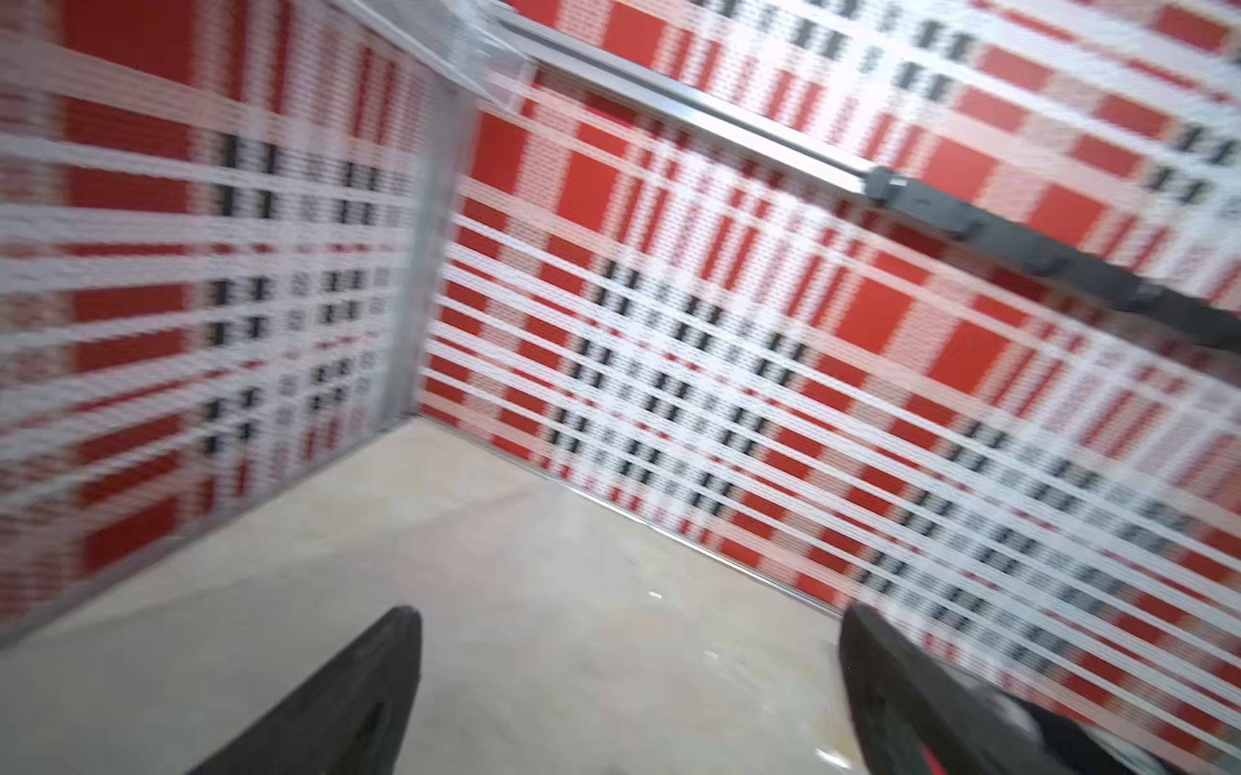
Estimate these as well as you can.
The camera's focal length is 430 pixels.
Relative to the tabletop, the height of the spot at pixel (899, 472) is 7.3 inches.
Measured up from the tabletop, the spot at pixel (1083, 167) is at 21.0 inches.
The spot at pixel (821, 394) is 9.3 inches above the tabletop.
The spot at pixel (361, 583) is 0.0 inches above the tabletop.
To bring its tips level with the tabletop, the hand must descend 10.0 inches.
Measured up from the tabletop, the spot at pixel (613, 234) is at 12.2 inches.
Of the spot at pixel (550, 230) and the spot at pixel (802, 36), the spot at pixel (802, 36) is higher.
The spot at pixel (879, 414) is 9.5 inches above the tabletop.
